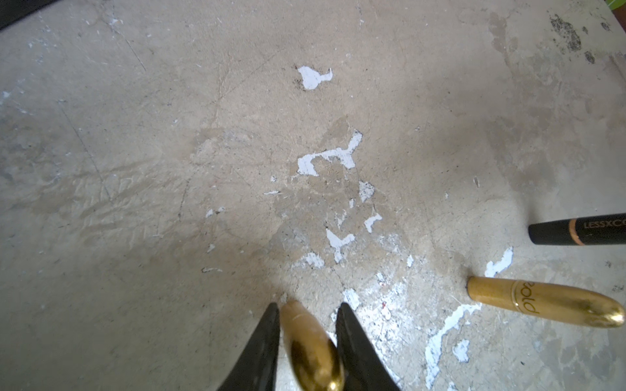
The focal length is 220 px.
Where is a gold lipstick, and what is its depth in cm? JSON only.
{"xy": [561, 303], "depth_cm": 11.9}
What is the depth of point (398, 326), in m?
0.15
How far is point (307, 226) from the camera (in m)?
0.15
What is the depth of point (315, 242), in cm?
15.2
